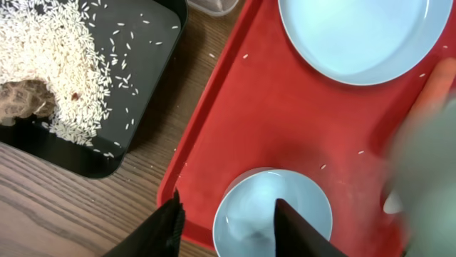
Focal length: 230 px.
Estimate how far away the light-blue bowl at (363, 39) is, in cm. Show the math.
Physical size ≈ 15.3 cm
Opposite edges: (292, 42), (434, 42)
Size in pixels = 434 - 292 = 142 px
Distance from the camera = focal length × physical size / size in pixels = 230 × 15.3 / 142 = 24.8 cm
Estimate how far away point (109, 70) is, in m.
0.232
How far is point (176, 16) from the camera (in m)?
0.231
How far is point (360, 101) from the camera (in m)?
0.263
